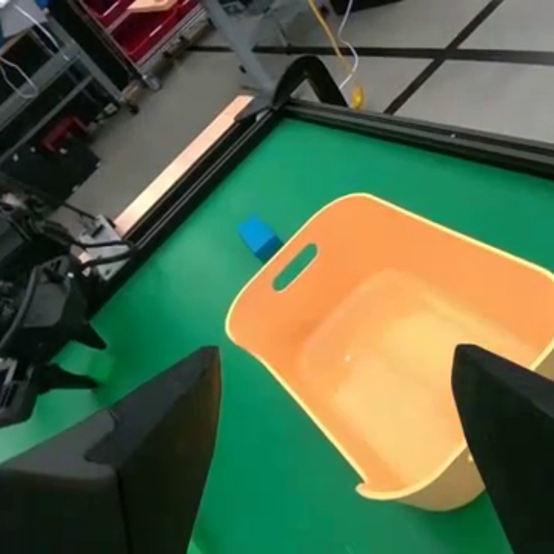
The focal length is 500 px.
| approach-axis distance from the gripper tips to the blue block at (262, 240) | 395 millimeters |
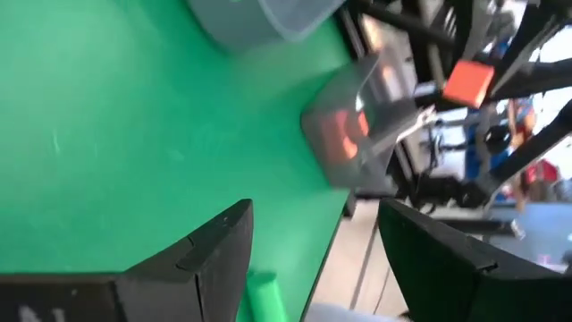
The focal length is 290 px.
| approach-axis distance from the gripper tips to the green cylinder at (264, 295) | 99 millimeters |
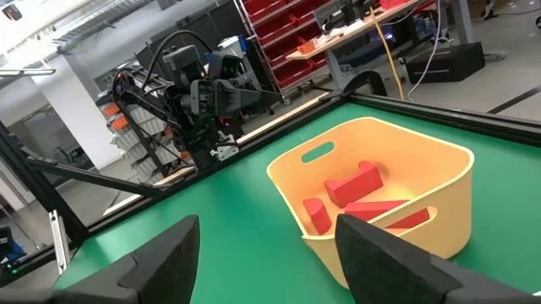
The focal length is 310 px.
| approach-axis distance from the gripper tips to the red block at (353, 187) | 240 millimeters |
